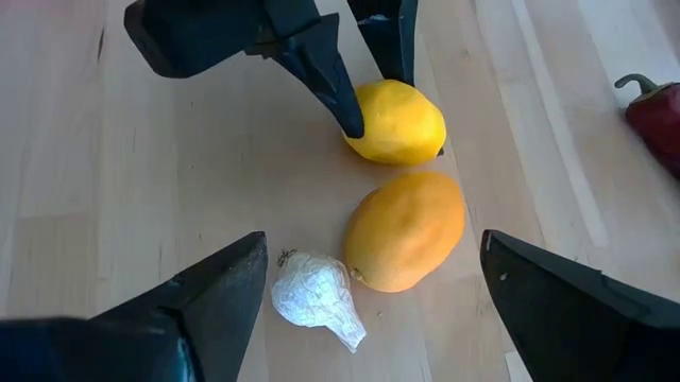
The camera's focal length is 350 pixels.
Compared with the jaws, the garlic bulb is further to the left in the image.
In image coordinates, the orange lemon lies on the following side of the gripper: right.
Looking at the image, the garlic bulb is positioned relative to the orange lemon in this vertical direction: down.
